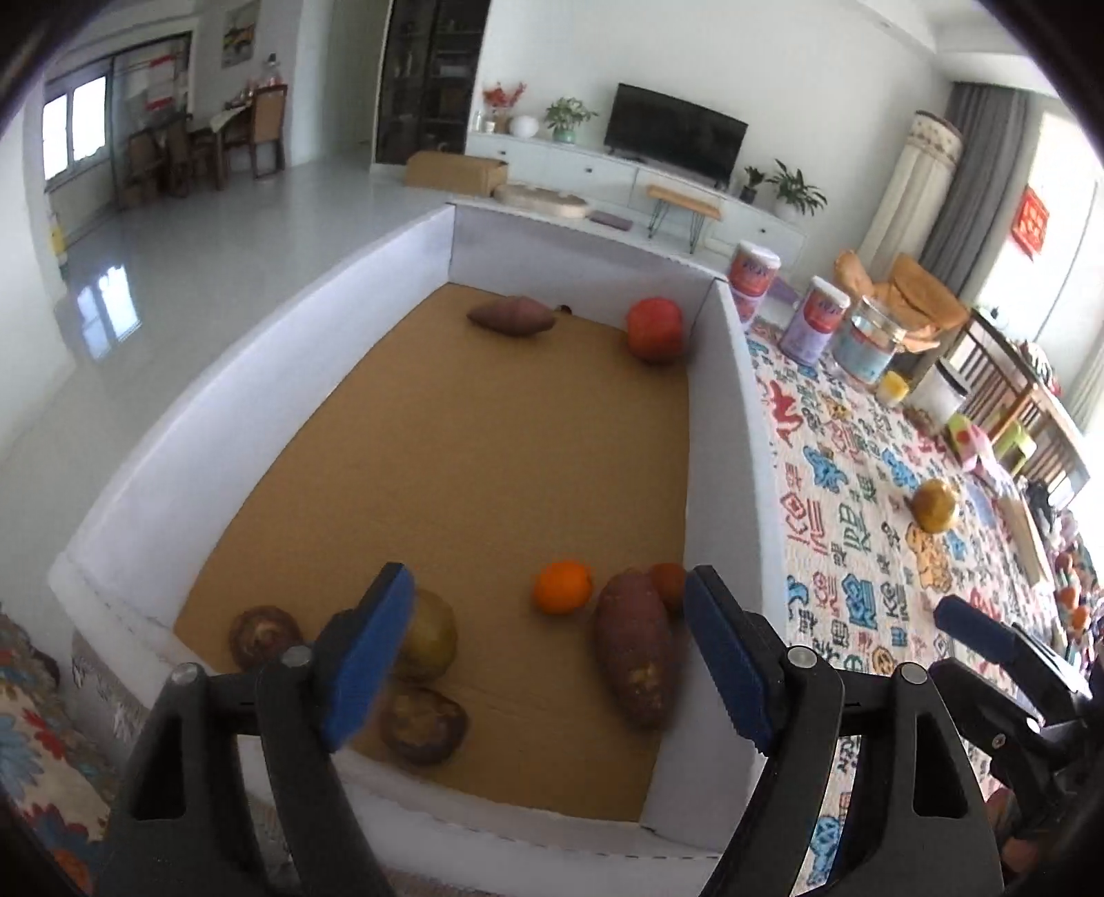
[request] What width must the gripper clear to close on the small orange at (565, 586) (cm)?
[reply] 3.2 centimeters
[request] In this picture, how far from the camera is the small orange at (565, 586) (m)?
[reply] 0.222 meters
